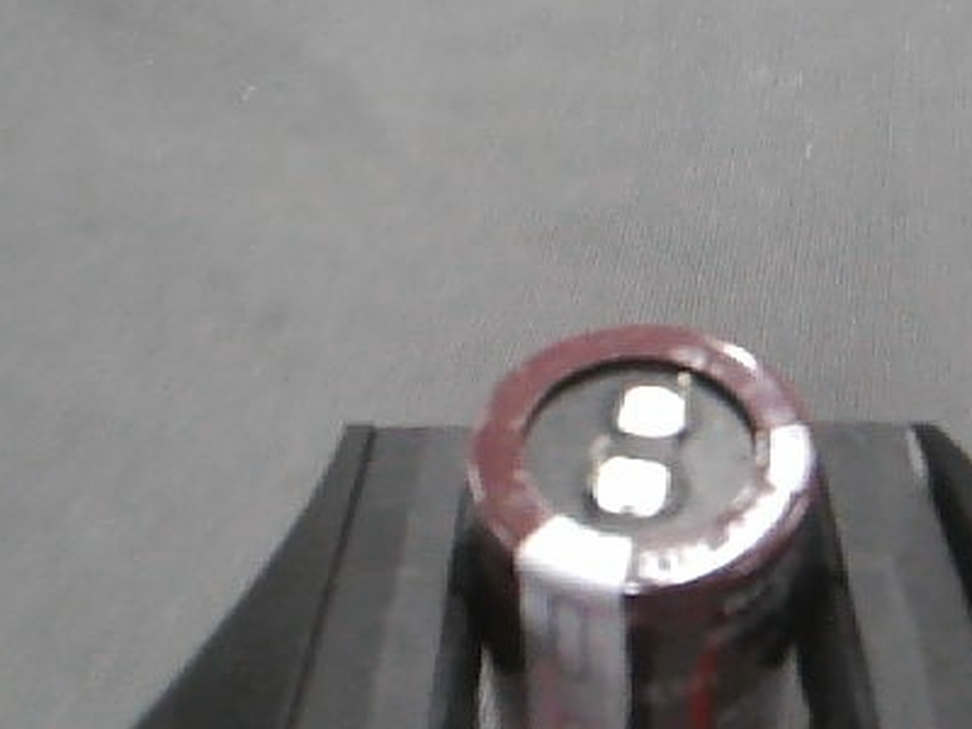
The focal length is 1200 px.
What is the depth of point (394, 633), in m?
0.085
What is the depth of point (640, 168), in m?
0.538
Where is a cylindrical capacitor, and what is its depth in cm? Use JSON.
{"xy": [642, 455], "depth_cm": 10.0}
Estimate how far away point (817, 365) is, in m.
0.470
